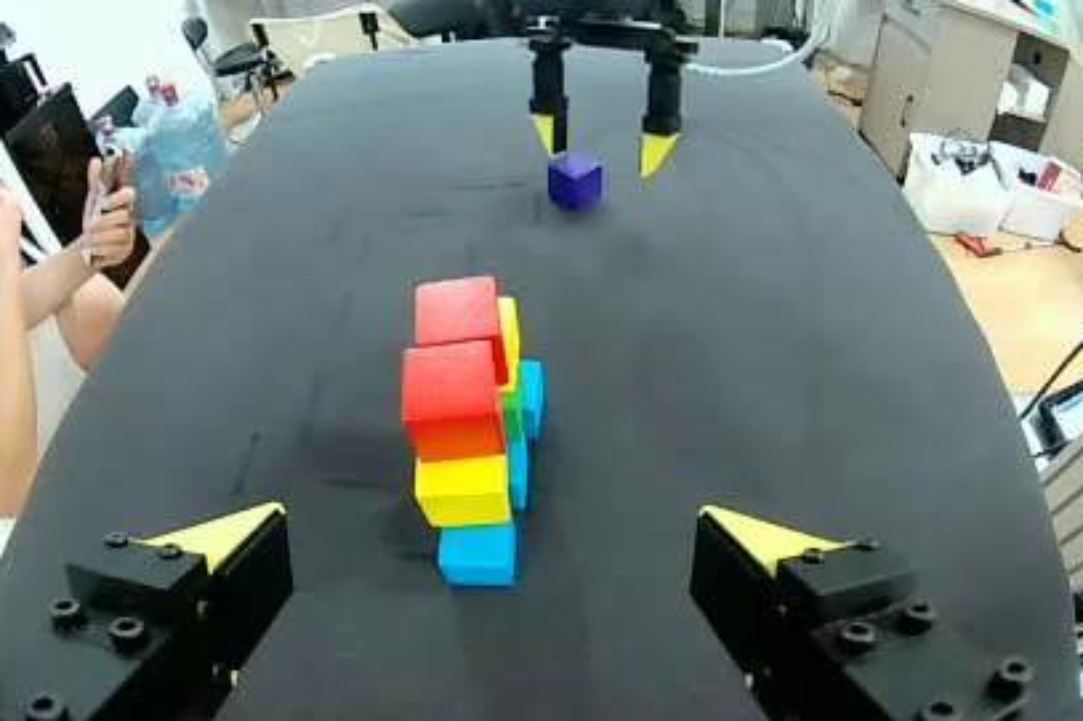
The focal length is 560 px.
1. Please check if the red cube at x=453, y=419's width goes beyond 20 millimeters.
Yes
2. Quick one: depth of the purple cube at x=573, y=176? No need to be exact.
In this image, the depth of the purple cube at x=573, y=176 is roughly 406 millimeters.
